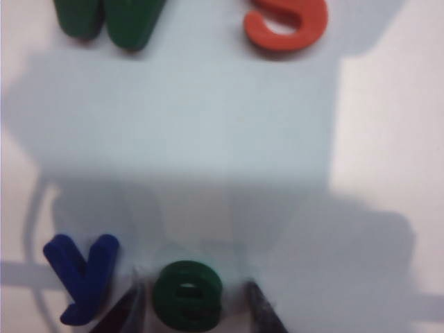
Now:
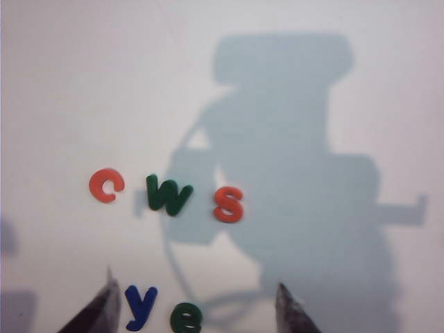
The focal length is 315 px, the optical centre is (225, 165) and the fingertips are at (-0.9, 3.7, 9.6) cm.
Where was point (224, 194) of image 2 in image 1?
out of view
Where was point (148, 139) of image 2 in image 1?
out of view
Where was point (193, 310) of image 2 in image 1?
[204, 276]
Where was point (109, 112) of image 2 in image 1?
out of view
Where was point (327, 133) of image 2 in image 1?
out of view
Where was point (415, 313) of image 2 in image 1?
out of view
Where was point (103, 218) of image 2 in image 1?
out of view
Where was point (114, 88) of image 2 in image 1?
out of view
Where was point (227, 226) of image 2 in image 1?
[276, 70]
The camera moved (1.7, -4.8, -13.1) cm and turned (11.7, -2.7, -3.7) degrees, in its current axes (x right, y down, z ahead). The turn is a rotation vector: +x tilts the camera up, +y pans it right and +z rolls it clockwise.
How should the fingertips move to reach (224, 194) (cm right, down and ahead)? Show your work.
Same point in image 1: out of view, so can't triangulate
Estimated depth ~ 21.1 cm
Right of the camera = (x - centre x) * depth / focal length = (224 - 225) * 21.1 / 315 = -0.1 cm
Down from the camera = (y - centre y) * depth / focal length = (194 - 165) * 21.1 / 315 = 1.9 cm
Offset = (right, down, depth) - fingertips = (-0.1, 1.9, 21.1) - (-0.9, 3.7, 9.6) = (0.8, -1.8, 11.5) cm
Is that point where the fingertips would close? no
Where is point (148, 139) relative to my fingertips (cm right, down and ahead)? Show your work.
Same point in image 1: out of view, so can't triangulate
Estimated depth ~ 22.1 cm
Right of the camera = (x - centre x) * depth / focal length = (148 - 225) * 22.1 / 315 = -5.4 cm
Down from the camera = (y - centre y) * depth / focal length = (139 - 165) * 22.1 / 315 = -1.8 cm
Offset = (right, down, depth) - fingertips = (-5.4, -1.8, 22.1) - (-0.9, 3.7, 9.6) = (-4.5, -5.5, 12.5) cm
Is that point where the fingertips would close? no
